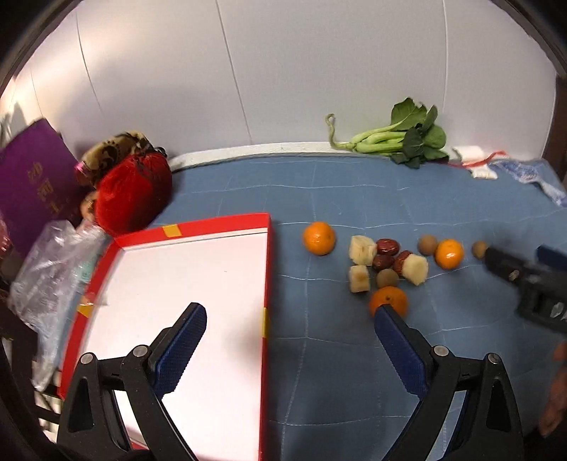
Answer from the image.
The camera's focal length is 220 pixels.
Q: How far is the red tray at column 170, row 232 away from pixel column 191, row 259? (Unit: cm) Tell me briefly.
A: Somewhere around 5.4 cm.
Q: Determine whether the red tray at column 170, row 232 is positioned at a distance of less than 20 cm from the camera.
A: no
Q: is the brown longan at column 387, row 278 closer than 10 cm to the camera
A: no
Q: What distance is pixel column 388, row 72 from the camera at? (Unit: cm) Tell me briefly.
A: Maybe 25.5 cm.
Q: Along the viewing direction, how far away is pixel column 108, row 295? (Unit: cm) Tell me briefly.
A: 22.3 cm.
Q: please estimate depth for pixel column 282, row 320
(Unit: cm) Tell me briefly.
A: 19.1 cm.
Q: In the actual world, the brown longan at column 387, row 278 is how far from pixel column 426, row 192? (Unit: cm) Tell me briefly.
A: roughly 17.0 cm
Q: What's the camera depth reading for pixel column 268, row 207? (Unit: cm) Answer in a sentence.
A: I'd estimate 28.8 cm.
